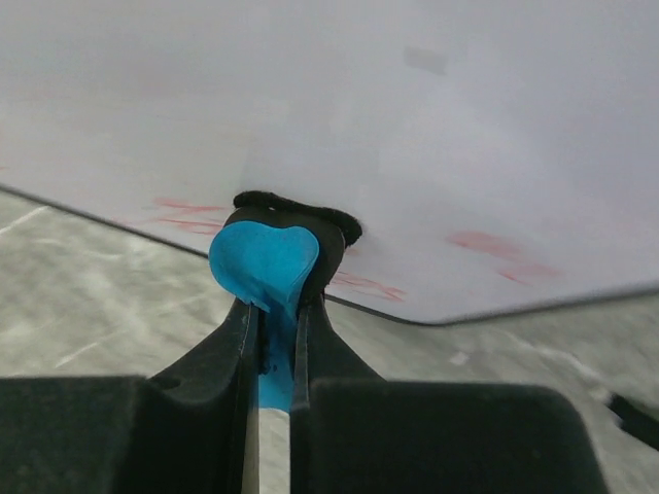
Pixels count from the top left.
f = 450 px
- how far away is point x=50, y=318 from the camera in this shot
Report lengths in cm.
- 23.2 cm or so.
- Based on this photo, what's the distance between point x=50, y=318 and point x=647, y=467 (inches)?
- About 12.9 in, straight-line.
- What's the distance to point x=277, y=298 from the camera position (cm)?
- The camera is 11.9 cm from point x=277, y=298.
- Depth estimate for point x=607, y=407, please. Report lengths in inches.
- I'd estimate 9.3 in.
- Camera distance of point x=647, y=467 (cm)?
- Point x=647, y=467 sits about 24.3 cm away.
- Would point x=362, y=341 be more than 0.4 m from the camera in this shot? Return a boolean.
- false
